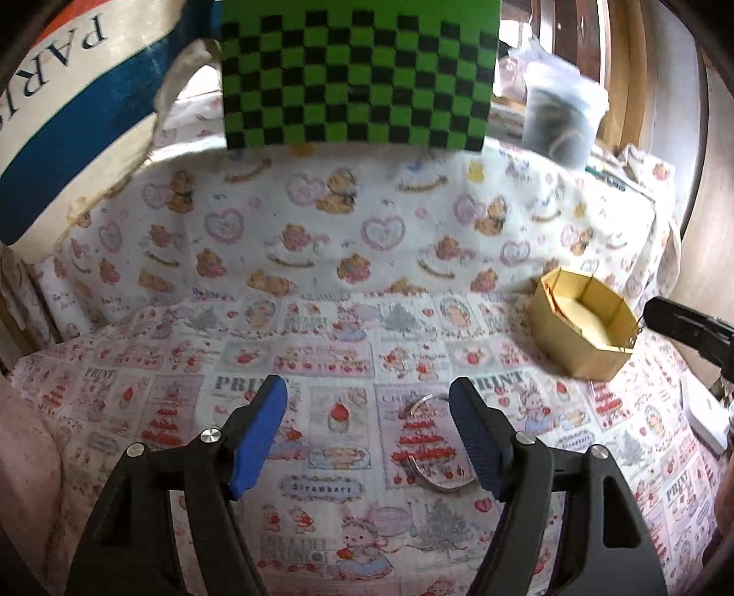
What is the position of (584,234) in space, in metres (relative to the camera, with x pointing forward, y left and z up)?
(0.230, -0.237, 0.078)

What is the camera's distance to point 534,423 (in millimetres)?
159

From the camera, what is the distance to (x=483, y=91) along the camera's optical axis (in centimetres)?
13.0

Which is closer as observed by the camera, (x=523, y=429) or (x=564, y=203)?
(x=523, y=429)

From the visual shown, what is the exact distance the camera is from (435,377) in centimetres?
19.3

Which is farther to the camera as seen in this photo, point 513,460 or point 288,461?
point 288,461

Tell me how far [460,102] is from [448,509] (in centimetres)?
24.2

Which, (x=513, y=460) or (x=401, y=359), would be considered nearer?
(x=513, y=460)

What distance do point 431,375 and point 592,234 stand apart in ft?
0.794

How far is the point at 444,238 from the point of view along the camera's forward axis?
0.758 feet

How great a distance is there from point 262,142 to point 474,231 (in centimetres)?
18.2

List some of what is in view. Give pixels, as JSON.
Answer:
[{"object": "silver bangle", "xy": [436, 445]}]

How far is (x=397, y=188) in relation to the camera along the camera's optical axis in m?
0.199

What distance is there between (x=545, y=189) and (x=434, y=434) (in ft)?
0.730

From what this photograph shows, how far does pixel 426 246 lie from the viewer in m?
0.237

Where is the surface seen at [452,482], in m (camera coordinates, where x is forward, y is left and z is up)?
(0.134, -0.050, -0.102)

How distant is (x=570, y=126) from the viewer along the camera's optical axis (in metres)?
0.171

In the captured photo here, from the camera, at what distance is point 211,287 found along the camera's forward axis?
240 mm
